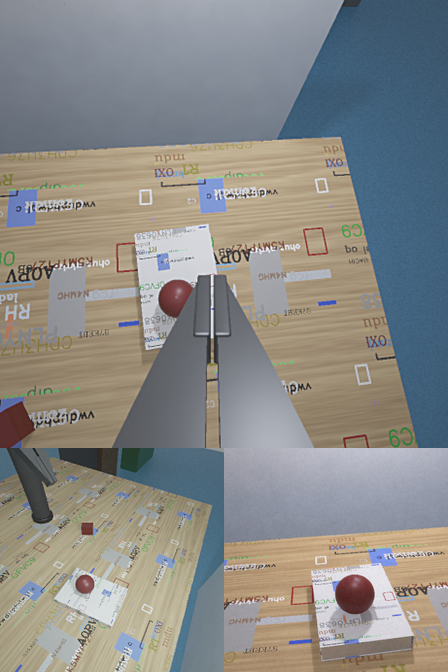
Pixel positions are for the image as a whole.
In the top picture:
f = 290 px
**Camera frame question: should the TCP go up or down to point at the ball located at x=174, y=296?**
down

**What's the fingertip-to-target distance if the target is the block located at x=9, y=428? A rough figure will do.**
44 cm

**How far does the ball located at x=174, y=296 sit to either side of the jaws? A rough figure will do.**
5 cm to the left

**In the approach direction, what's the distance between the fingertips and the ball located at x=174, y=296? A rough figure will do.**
22 cm

